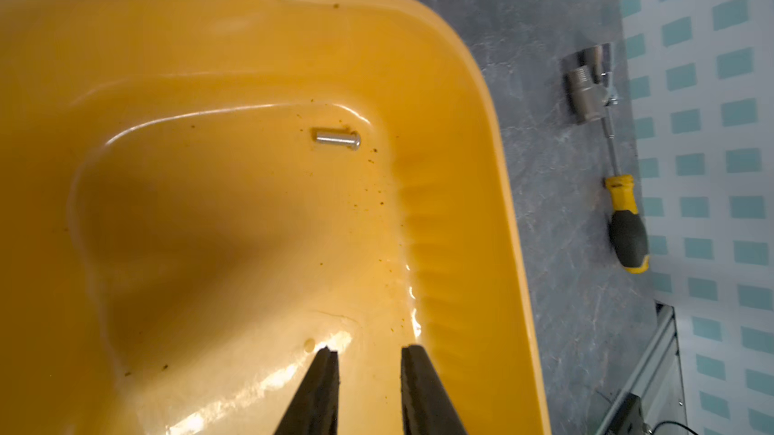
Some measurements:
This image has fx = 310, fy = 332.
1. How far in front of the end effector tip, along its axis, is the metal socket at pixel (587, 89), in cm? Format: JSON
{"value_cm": 25.2}
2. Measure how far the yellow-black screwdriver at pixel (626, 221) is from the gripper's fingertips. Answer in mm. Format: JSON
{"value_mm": 387}
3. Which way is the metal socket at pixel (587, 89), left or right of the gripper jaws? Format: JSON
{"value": "right"}
